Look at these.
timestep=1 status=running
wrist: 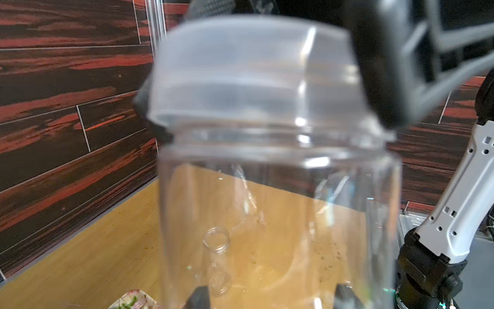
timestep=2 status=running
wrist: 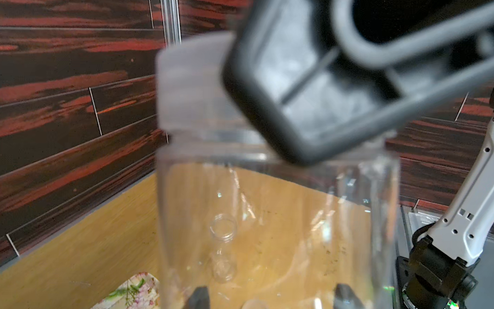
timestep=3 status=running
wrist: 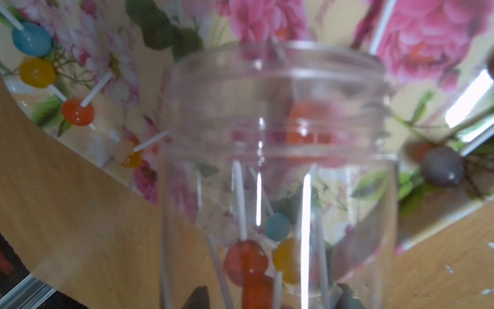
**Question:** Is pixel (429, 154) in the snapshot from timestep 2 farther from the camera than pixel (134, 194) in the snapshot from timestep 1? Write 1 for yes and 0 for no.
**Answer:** 0

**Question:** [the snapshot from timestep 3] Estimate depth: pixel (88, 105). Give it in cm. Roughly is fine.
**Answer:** approx. 14 cm

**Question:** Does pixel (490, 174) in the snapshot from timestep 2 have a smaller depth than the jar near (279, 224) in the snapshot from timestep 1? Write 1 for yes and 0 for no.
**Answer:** 0

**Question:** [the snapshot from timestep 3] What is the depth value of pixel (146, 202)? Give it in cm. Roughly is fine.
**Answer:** approx. 17 cm

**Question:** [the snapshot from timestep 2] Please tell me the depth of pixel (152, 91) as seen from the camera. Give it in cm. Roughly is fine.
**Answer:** approx. 74 cm

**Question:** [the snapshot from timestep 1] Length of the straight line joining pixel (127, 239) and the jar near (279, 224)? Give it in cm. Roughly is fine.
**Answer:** approx. 61 cm

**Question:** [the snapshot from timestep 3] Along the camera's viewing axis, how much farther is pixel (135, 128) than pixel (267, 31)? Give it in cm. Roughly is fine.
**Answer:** approx. 5 cm

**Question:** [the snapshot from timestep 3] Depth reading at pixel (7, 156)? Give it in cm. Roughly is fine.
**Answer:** approx. 22 cm

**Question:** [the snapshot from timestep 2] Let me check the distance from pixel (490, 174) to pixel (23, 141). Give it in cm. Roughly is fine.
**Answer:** approx. 77 cm

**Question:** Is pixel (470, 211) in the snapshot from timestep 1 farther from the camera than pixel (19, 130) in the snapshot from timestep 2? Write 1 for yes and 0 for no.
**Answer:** 0

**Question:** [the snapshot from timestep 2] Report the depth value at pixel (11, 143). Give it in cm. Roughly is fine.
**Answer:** approx. 47 cm

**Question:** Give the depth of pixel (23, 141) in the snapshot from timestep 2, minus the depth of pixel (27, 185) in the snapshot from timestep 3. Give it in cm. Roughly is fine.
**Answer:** 25 cm

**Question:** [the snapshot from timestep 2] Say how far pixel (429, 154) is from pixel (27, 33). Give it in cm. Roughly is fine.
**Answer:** approx. 90 cm

